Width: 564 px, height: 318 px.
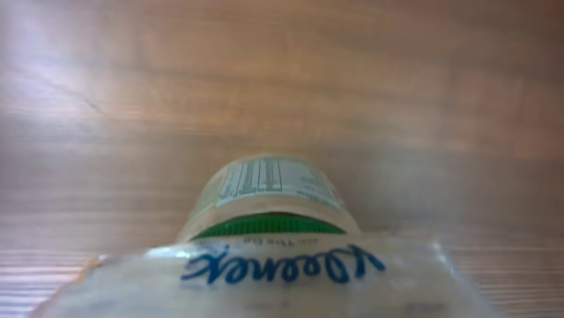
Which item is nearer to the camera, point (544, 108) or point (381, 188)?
point (381, 188)

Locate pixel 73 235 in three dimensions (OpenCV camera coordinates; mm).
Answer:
(-196, 71, 264)

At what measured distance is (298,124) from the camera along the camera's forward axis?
0.30 metres

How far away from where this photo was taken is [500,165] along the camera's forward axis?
0.35 m

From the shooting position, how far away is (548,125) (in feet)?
1.20

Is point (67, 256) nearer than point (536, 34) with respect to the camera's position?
Yes

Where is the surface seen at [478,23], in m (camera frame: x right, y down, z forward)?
(0.227, -0.158, 0.330)

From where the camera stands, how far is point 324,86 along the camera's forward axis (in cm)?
30.0

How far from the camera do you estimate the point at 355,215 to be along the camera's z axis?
0.32 m

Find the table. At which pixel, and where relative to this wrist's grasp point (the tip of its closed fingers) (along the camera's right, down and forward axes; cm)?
(423, 105), offset (16.1, -9.5, 23.0)

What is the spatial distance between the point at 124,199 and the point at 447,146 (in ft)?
1.17

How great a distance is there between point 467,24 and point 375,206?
23.6 cm

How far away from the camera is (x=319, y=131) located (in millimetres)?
303

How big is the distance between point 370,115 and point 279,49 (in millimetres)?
120

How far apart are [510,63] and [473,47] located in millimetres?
57

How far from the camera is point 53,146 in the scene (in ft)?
0.83

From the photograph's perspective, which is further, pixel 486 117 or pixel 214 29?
pixel 486 117

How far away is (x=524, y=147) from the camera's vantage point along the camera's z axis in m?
0.36
